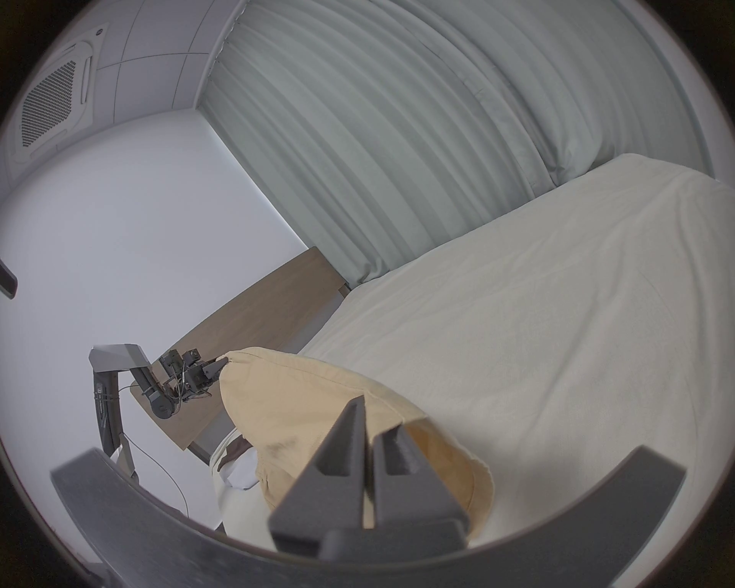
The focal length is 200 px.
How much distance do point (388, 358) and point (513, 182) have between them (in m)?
1.033

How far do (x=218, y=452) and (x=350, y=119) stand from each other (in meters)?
1.785

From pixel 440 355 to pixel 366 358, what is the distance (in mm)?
259

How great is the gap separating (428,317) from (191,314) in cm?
118.6

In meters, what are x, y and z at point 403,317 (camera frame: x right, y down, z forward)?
(0.124, 0.077, 0.661)

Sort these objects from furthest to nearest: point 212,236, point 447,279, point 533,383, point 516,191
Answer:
point 212,236 > point 516,191 > point 447,279 > point 533,383

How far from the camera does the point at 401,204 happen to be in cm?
108.8

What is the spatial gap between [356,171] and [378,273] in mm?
694

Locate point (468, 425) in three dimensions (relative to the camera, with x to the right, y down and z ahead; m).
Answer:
(0.140, 0.178, 0.225)

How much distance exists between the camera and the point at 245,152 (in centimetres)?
122.7

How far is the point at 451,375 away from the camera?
1.064ft

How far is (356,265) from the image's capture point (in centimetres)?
145.2

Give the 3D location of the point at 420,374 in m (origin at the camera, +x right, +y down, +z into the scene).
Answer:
(0.110, 0.163, 0.382)

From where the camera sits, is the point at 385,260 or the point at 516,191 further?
the point at 385,260

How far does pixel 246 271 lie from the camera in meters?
1.175

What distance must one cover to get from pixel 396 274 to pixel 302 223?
807 millimetres

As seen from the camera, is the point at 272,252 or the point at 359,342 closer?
the point at 359,342

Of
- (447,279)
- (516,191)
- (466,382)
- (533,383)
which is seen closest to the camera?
(533,383)

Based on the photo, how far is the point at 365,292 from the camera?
1.264m

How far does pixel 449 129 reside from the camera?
0.749 metres

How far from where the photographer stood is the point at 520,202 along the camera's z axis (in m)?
0.804

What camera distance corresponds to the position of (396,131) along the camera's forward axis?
85.1 cm

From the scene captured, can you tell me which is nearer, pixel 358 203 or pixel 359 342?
pixel 359 342
